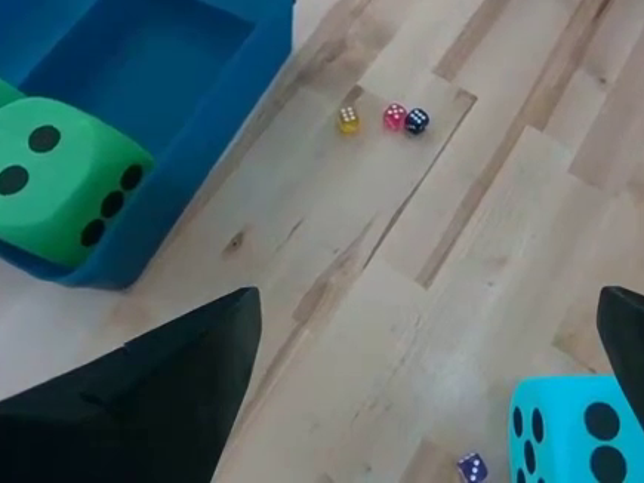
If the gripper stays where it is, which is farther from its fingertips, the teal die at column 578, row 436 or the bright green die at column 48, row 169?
bright green die

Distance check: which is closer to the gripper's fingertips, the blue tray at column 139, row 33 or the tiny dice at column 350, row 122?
tiny dice

